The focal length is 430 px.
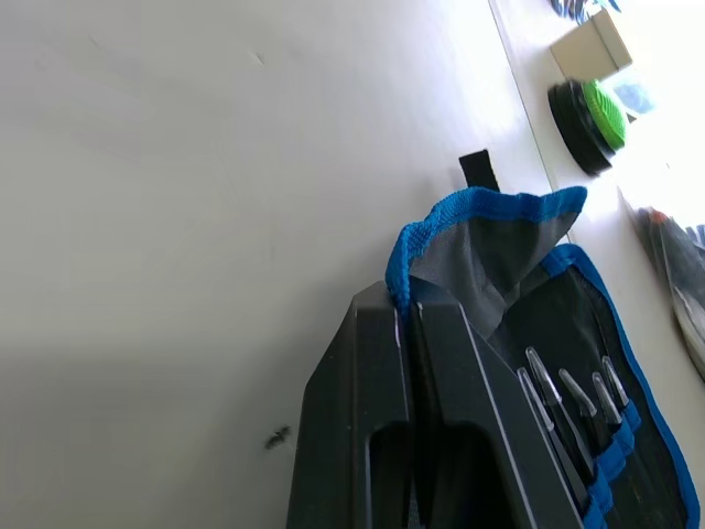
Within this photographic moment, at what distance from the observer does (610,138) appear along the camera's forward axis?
343mm

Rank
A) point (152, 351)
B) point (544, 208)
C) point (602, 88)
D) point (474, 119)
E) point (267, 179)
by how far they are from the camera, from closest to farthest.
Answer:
point (152, 351) < point (267, 179) < point (544, 208) < point (474, 119) < point (602, 88)

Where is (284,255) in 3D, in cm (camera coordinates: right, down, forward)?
(-1.8, -0.2, 11.4)

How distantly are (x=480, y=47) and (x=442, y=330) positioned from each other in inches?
10.87

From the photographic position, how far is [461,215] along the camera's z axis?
14.2 centimetres

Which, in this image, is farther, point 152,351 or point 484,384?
point 152,351

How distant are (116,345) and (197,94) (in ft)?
0.234

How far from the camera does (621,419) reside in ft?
0.589

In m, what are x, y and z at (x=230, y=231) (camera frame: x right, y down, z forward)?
(-0.030, -0.008, 0.106)

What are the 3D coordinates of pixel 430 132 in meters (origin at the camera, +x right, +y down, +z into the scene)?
(0.034, -0.059, 0.193)

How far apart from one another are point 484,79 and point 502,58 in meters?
0.065

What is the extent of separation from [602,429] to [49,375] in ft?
0.606

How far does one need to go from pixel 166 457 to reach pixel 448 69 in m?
0.225

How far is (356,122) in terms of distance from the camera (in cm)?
15.8

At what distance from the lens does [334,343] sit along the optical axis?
0.236 feet

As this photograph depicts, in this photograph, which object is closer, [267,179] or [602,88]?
[267,179]

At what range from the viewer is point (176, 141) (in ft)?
0.349

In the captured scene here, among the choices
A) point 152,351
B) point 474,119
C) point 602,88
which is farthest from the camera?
point 602,88

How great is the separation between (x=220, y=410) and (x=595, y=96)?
365 millimetres

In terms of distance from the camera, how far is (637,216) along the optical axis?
1.319ft

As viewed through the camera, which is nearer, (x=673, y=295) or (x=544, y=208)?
(x=544, y=208)

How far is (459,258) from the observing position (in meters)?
0.141

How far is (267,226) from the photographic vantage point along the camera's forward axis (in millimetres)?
114
